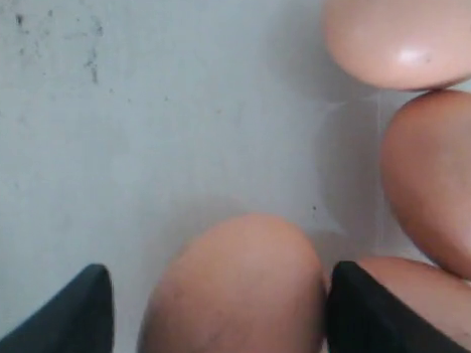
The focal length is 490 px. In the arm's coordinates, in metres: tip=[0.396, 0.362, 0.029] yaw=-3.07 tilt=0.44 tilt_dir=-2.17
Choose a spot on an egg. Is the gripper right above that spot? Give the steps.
Egg: pixel (420, 17)
Going straight down, the gripper lands at: (222, 298)
Error right in the image ≈ 0.044 m
Error up in the image ≈ 0.069 m
Image right, in the arm's axes = (cos(yaw), sin(yaw)) = (cos(-3.07), sin(-3.07)) = (-0.997, -0.072)
Image up, in the arm's axes = (-sin(yaw), cos(yaw)) = (0.072, -0.997)
Move = error right × image right + error up × image up = 0.044 × (-0.997, -0.072) + 0.069 × (0.072, -0.997) = (-0.039, -0.072) m
New position = tip + move = (0.396, 0.362) + (-0.039, -0.072) = (0.357, 0.290) m
Length of the move = √((-0.039)² + (-0.072)²) = 0.082 m
Lined up (within 0.02 m)? 0.082 ≥ 0.02, so no
